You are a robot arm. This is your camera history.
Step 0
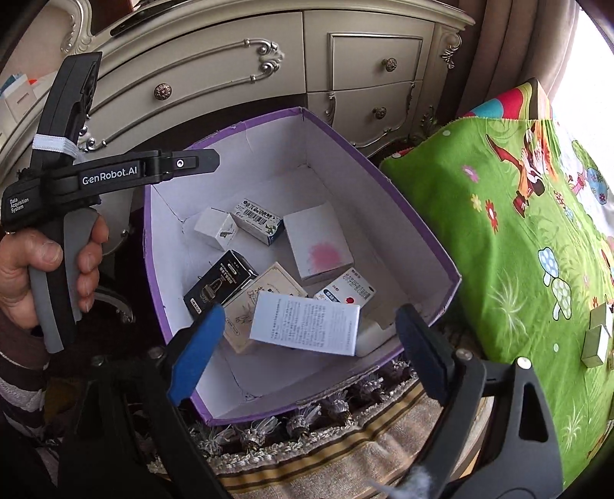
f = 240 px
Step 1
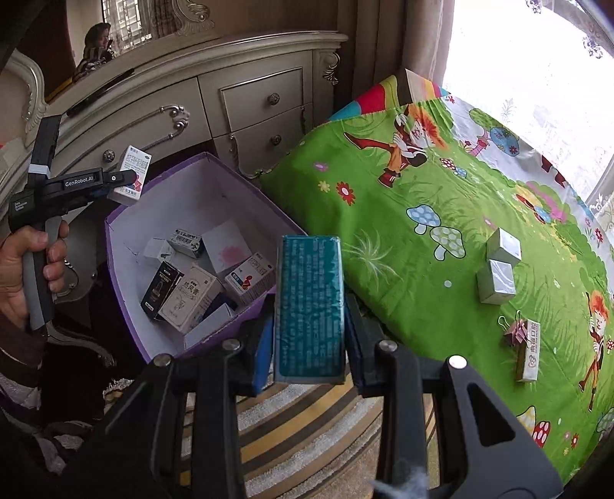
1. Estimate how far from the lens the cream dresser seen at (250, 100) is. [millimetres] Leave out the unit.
424
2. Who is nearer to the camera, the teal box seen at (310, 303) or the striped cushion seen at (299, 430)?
teal box
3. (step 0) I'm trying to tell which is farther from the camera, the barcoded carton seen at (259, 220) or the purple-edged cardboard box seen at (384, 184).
barcoded carton
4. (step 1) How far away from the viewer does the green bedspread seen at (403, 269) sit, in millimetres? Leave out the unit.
252
